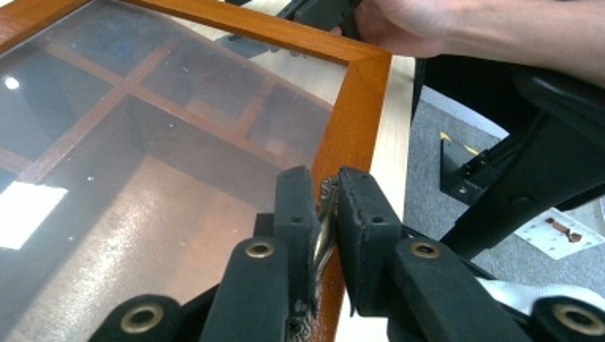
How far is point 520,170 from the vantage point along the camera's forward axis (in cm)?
40.9

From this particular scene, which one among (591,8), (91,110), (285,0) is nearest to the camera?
(91,110)

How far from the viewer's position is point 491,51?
1.029 feet

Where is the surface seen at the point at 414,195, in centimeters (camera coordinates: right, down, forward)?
(45.6, 10.1, 142.7)

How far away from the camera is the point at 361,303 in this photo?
0.081 m

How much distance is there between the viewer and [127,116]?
0.172 metres

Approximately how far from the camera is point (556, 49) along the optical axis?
298 mm

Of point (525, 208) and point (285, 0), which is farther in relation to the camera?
point (525, 208)

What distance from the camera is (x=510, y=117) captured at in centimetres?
158.9

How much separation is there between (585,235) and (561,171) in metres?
1.315

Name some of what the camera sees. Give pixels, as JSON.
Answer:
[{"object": "small brass-coloured metal latch", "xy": [322, 222]}]

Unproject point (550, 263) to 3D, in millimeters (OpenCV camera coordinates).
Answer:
(1045, 392, 1476)

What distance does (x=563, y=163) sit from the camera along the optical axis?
379 millimetres

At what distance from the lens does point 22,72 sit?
169 millimetres

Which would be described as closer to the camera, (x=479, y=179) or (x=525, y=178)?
(x=525, y=178)

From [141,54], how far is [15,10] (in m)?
0.070

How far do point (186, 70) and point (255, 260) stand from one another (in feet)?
0.544

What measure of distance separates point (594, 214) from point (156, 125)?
1816mm
